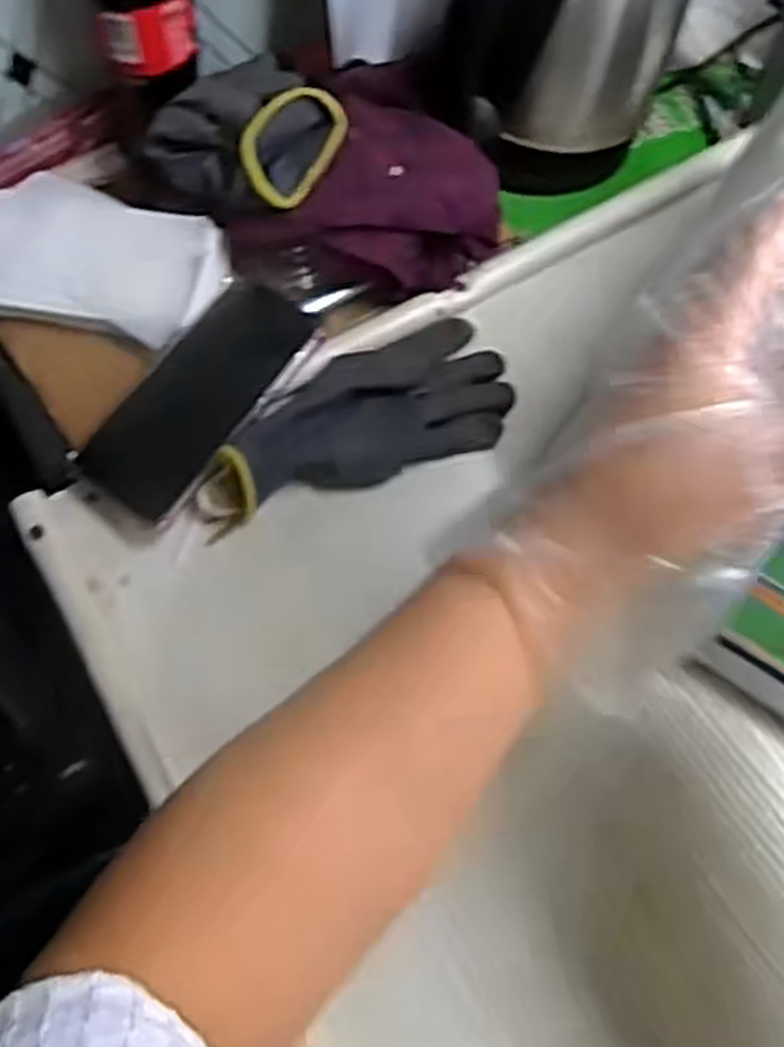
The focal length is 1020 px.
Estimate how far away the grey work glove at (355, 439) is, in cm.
61.1
